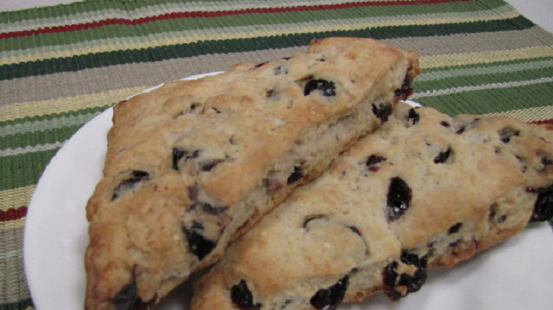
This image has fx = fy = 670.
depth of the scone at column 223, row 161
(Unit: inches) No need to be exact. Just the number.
8
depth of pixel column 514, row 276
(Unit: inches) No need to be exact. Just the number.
9
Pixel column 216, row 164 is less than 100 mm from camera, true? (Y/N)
N
